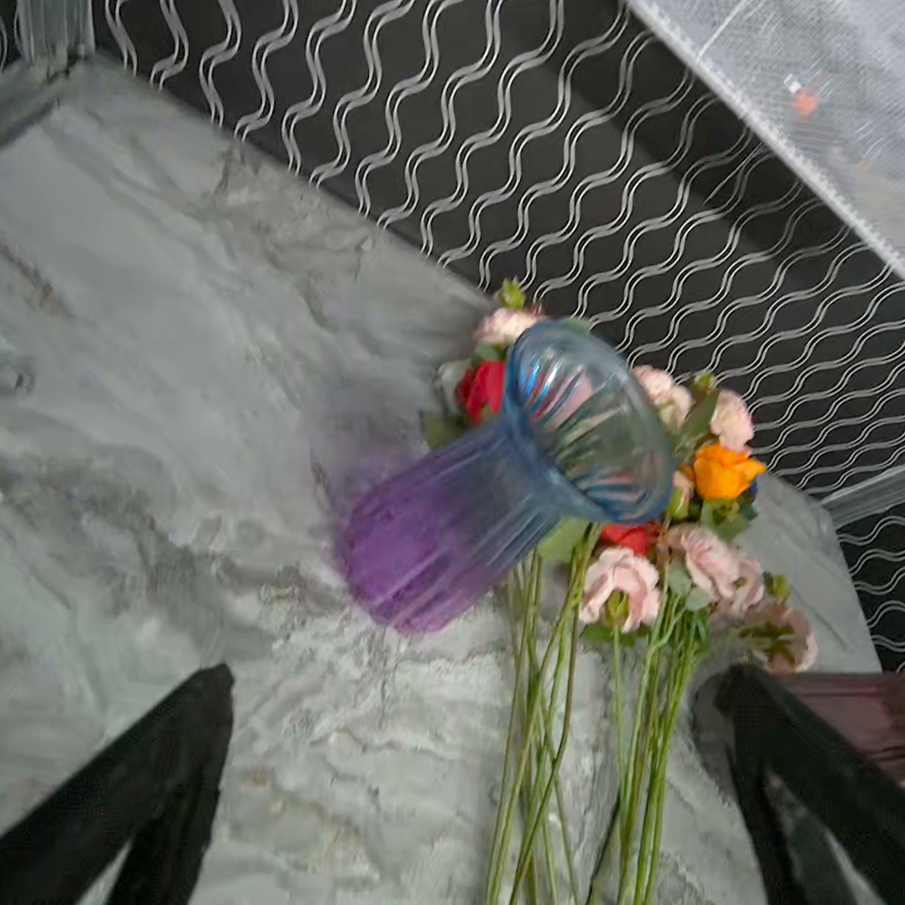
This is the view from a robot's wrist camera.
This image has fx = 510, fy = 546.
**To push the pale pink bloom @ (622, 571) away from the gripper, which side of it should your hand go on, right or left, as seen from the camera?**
left

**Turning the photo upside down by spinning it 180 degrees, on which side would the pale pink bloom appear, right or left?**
left

